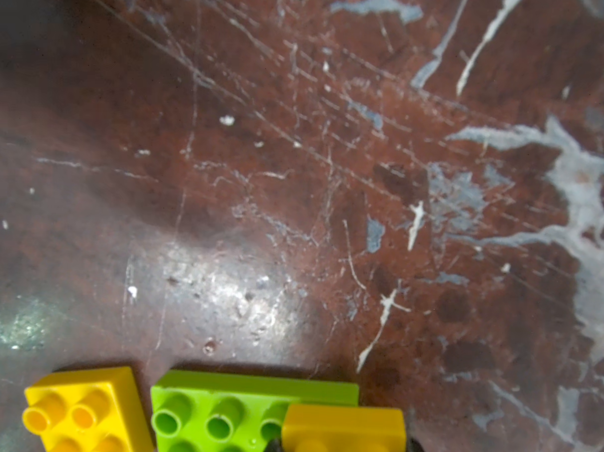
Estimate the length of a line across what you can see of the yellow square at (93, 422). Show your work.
True span: about 3.5 cm
Edge pixels: (37, 434), (143, 412)
Span in the image = sqrt((143 - 37)^2 + (434 - 412)^2) = 108 px
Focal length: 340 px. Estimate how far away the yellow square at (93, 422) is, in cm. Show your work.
Depth = focal length * true span / span in the image = 340 * 3.5 / 108 = 11.0 cm
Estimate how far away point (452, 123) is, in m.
0.087
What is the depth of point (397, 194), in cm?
9.2
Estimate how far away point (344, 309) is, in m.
0.101
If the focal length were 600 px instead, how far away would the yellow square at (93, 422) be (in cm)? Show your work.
Depth = focal length * true span / span in the image = 600 * 3.5 / 108 = 19.4 cm
